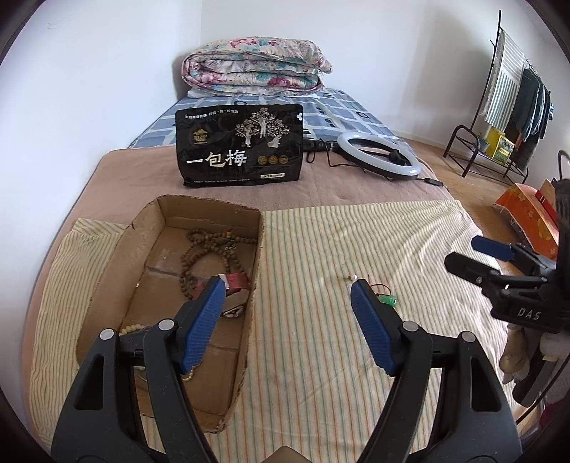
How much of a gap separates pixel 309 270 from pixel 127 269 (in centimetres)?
24.5

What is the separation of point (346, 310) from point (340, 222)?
15.5 centimetres

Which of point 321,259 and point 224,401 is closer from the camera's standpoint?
point 224,401

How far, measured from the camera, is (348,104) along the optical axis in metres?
1.05

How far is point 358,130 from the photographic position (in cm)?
73.6

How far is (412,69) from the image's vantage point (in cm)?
121.7

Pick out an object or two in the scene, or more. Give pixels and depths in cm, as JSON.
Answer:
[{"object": "cardboard box", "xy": [124, 270], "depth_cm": 21.8}, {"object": "bed", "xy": [320, 249], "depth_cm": 32.2}]

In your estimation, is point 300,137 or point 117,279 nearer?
point 117,279

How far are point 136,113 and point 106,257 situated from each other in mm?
595

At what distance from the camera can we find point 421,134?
165.8 centimetres

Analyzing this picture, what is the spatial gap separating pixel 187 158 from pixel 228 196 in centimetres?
10.6

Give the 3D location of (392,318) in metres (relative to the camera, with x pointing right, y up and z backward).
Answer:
(0.044, -0.039, -0.077)

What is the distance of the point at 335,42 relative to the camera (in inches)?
43.63

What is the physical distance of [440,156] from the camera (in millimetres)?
1564

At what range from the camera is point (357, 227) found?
35.9 cm

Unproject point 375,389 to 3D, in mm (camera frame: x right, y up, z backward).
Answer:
(104, -190, -185)

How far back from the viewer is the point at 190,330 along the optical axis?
7.1 cm

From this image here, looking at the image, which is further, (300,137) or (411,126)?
(411,126)
